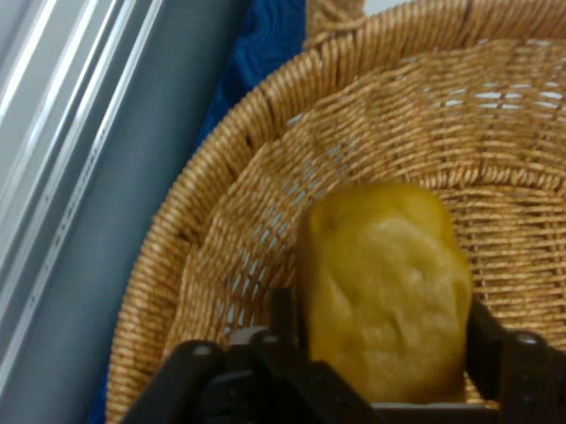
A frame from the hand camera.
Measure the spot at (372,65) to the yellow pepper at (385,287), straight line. A string stretched from the spot at (372,65) to the yellow pepper at (385,287) would measure 10.4 cm.
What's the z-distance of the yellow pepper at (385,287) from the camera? The camera sees the yellow pepper at (385,287) at a depth of 14.5 cm.
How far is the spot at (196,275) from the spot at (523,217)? Measured point to point, the spot at (196,275) and the spot at (523,217) are 13.9 cm apart.
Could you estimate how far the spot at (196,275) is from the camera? The estimated depth of the spot at (196,275) from the camera is 21.3 cm.
